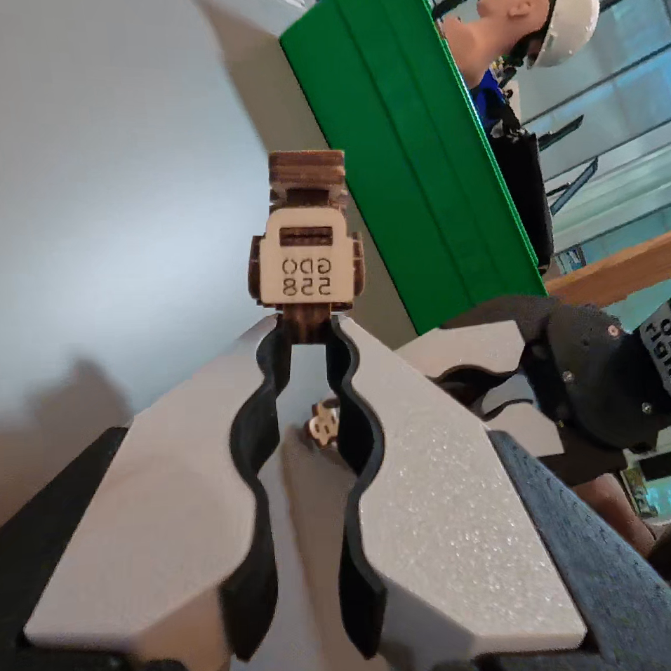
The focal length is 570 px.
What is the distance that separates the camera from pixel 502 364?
25.6cm

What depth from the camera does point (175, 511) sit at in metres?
0.08

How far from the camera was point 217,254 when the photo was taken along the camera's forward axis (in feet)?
0.75

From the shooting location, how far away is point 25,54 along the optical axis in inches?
6.86

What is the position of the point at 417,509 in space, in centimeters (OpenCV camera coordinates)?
(1.2, 2.5, 7.9)

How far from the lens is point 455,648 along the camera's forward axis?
63 millimetres

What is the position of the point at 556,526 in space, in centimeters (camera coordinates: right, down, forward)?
(3.0, 2.7, 7.7)

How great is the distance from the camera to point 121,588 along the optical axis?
0.07 meters

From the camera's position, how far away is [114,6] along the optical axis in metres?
0.23

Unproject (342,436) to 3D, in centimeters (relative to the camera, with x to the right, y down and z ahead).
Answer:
(0.1, 2.1, 11.3)

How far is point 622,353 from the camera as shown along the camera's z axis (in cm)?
27.8

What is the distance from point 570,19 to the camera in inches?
61.12
